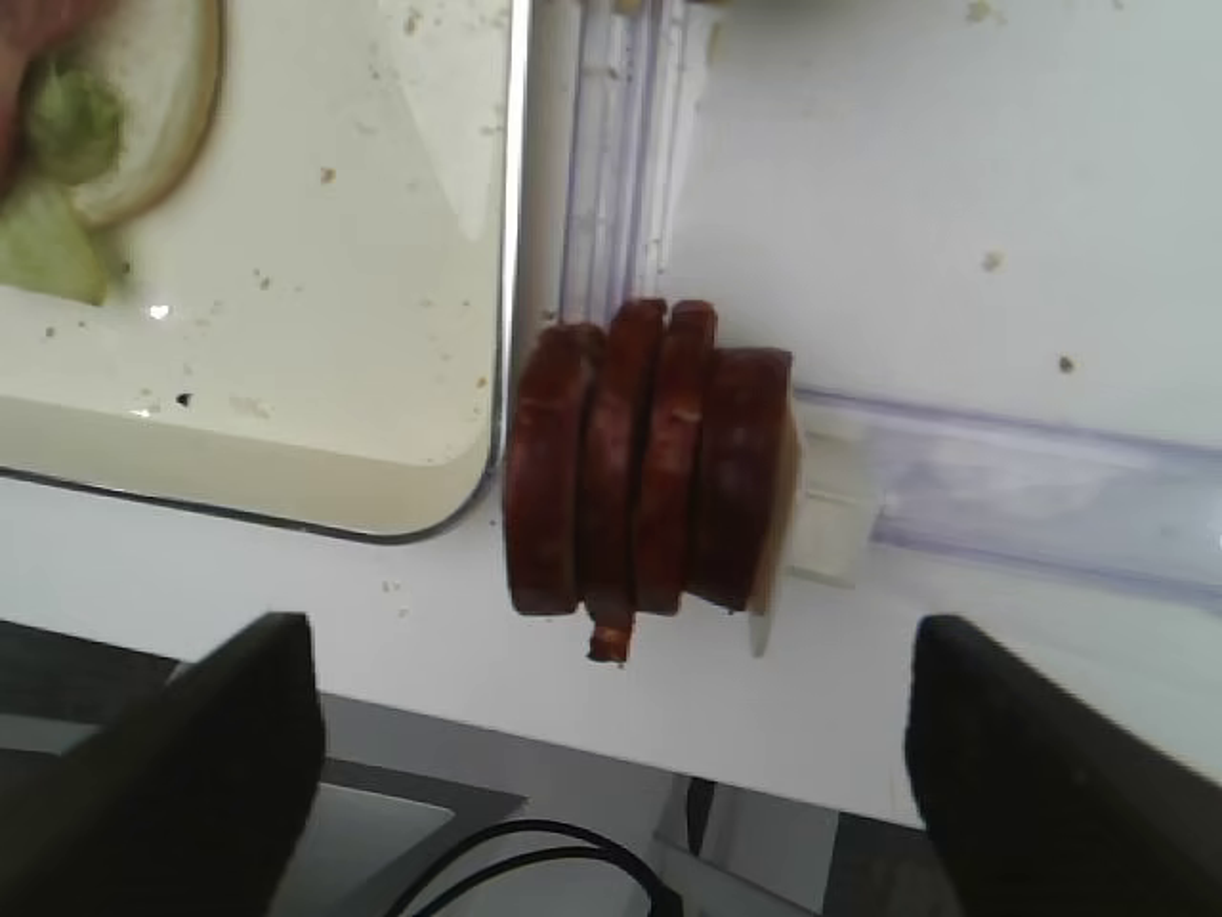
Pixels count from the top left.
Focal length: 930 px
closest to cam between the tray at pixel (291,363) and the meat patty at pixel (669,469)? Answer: the meat patty
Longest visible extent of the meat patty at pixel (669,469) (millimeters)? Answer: roughly 56 millimeters
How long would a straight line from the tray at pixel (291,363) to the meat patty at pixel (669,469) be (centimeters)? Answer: roughly 11.9 centimeters
